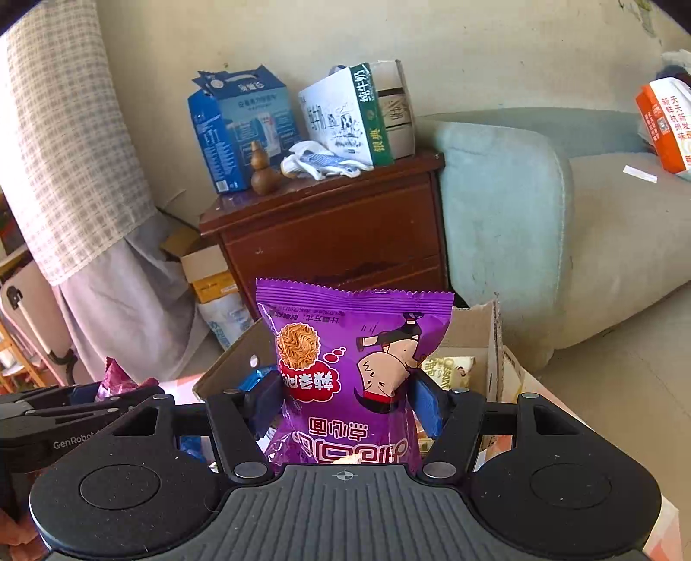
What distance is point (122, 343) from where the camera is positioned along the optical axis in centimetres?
63.8

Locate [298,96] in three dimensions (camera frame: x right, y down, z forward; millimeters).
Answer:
(-129, -540, 730)

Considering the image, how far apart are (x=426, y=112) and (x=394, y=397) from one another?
3.256ft

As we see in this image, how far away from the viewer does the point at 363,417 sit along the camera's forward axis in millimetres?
115

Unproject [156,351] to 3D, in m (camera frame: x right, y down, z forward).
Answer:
(-0.472, 0.130, 0.694)

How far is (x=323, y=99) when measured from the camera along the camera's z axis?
61.1 centimetres

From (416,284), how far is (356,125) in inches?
14.41

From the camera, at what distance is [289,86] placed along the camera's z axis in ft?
2.529

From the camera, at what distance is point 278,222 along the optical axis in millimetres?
582

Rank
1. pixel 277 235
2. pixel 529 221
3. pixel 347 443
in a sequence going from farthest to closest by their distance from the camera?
pixel 277 235 → pixel 529 221 → pixel 347 443

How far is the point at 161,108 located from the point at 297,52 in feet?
1.426

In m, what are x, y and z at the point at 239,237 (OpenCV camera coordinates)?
(-0.206, -0.117, 0.583)

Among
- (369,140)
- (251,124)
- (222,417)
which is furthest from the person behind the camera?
(251,124)

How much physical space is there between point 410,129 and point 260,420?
23.37 inches

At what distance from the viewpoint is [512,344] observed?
496mm

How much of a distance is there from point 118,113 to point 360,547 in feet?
2.953

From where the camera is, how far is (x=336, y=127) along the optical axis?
0.617 metres

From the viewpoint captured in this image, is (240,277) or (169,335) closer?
(240,277)

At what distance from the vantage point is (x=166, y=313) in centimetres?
68.9

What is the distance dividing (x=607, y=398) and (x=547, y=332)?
0.340 meters

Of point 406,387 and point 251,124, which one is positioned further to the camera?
point 251,124

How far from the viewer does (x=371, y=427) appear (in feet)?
0.375

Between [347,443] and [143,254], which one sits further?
[143,254]
